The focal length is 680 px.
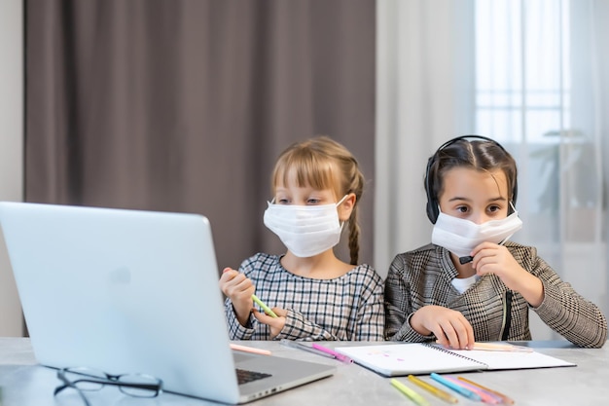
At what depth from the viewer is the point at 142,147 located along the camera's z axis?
2055mm

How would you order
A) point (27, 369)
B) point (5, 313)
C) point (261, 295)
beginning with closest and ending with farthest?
point (27, 369), point (261, 295), point (5, 313)

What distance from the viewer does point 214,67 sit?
6.73 ft

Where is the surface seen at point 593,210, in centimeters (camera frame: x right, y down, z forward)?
(86, 2, 202)

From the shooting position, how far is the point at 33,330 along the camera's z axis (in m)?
1.00

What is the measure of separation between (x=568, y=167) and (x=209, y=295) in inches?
61.7

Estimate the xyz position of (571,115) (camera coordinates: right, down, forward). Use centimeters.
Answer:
(80, -26, 204)

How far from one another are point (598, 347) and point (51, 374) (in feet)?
3.17

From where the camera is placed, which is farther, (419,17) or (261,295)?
(419,17)

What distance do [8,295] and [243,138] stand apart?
2.71 ft

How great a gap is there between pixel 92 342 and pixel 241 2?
1.38 metres

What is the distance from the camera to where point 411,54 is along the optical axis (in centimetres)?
204

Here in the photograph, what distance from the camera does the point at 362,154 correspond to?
79.8 inches

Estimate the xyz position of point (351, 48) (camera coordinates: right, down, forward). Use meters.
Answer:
(0.14, -0.46, 2.03)

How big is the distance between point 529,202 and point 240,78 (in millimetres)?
947

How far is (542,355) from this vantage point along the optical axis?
44.2 inches

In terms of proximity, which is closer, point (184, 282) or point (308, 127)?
point (184, 282)

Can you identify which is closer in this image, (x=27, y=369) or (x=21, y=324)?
(x=27, y=369)

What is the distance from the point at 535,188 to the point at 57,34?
4.93ft

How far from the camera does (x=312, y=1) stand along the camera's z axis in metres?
2.04

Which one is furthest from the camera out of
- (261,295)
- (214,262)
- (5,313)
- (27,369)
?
(5,313)

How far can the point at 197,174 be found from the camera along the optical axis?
81.0 inches

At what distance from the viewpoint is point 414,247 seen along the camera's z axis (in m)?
2.05
